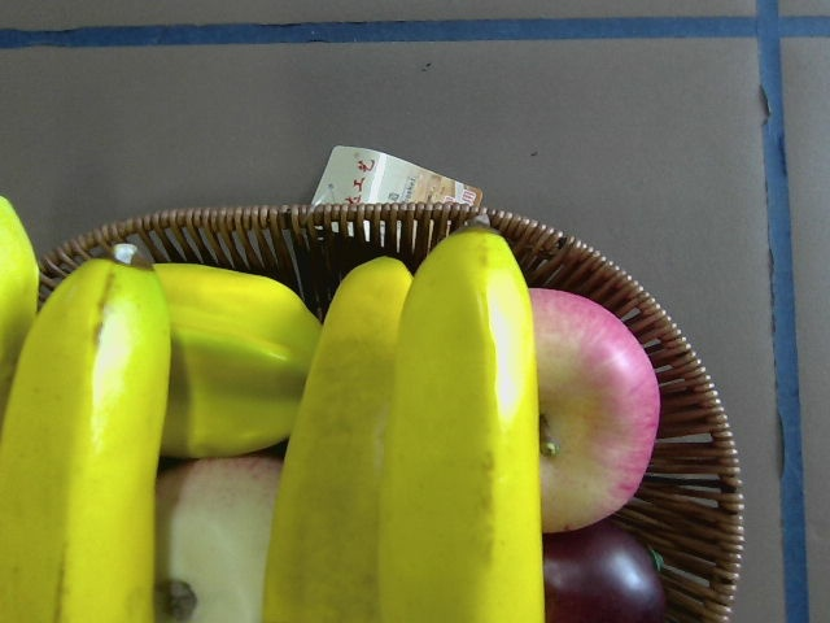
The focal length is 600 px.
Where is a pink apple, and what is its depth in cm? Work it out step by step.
Position in the image: (598, 379)
Opposite edges: (593, 302), (603, 517)
Span in pixels = √((603 − 593)² + (517 − 302)²) = 215 px
Physical span ≈ 6.9 cm
Distance from the camera = focal length × physical span / span in pixels = 600 × 6.9 / 215 = 19.3 cm
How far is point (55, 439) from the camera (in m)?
0.152
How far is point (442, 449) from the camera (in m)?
0.147
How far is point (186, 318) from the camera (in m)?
0.213
